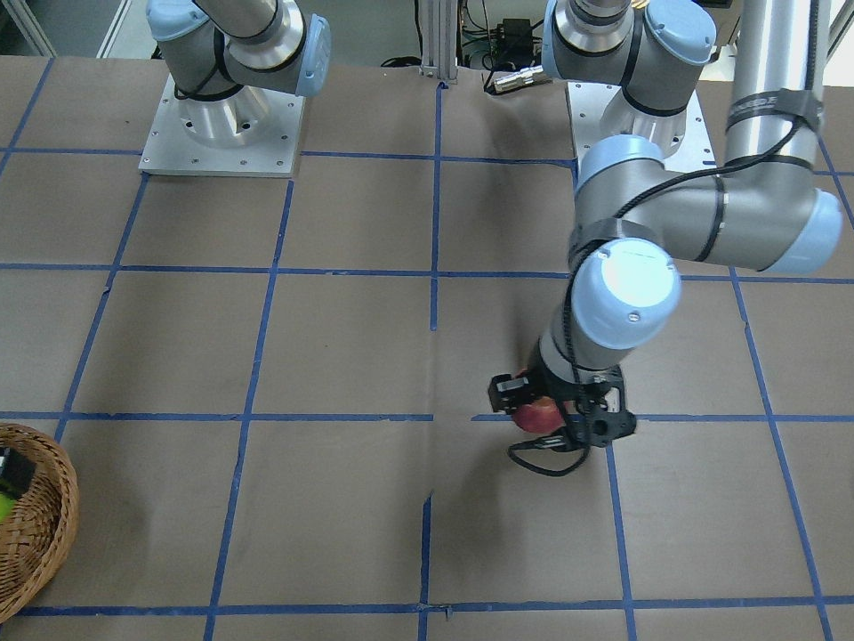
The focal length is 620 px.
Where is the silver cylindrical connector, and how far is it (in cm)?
(525, 77), 117.4 cm
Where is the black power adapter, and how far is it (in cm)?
(513, 37), 221.9 cm
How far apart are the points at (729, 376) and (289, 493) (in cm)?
63.4
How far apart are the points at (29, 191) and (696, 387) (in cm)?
110.6
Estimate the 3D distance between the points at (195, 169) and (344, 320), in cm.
39.2
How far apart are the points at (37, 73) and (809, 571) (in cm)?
150.7
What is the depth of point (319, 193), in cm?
104.1
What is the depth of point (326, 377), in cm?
87.2
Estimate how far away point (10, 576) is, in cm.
71.7
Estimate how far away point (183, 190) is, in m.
1.04
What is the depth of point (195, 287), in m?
0.94
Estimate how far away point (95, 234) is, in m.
0.99
